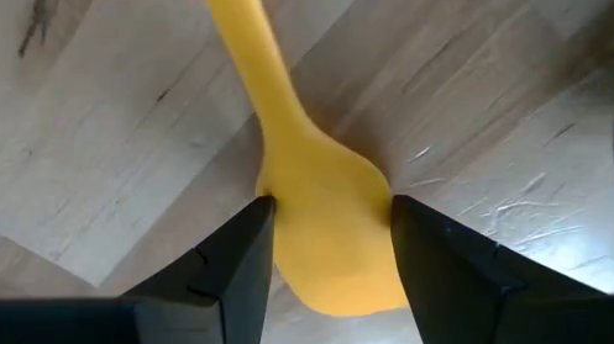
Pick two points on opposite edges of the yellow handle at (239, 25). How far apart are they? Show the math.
Physical size ≈ 1.0 cm
Endpoints: (221, 34), (265, 14)
Apparent size = √((265 - 221)² + (34 - 14)²) = 48 px
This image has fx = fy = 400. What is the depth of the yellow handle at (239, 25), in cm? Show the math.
Distance = focal length · physical size / apparent size = 400 · 1.0 / 48 = 8.3 cm
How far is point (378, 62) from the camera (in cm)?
9.2
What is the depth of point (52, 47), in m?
0.090
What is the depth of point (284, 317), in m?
0.129
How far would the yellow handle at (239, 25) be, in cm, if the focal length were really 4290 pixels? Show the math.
Distance = focal length · physical size / apparent size = 4290 · 1.0 / 48 = 89.4 cm
